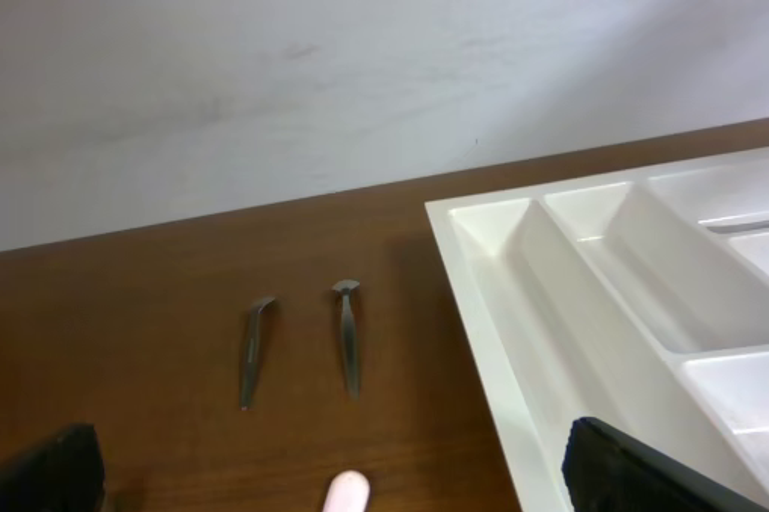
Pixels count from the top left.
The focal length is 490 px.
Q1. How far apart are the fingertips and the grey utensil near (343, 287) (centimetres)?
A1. 33.6 cm

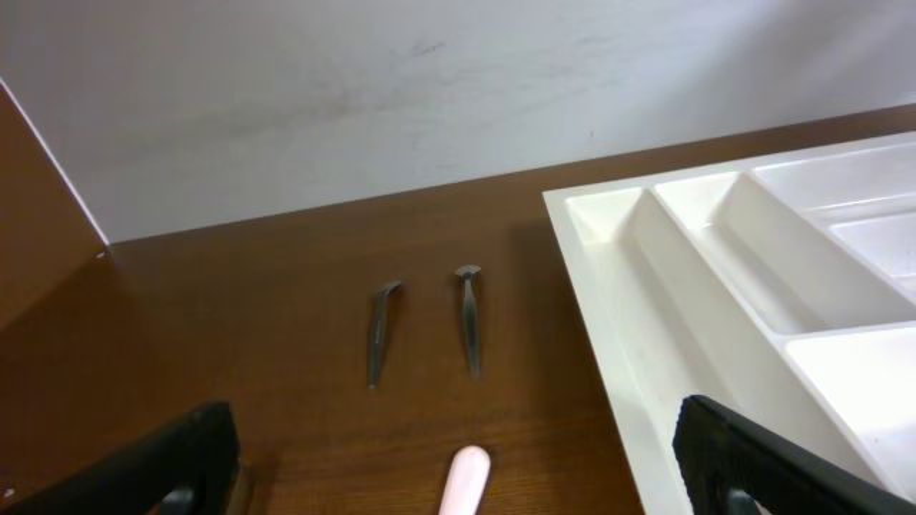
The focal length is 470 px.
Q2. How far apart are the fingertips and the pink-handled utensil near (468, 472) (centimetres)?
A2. 18.2 cm

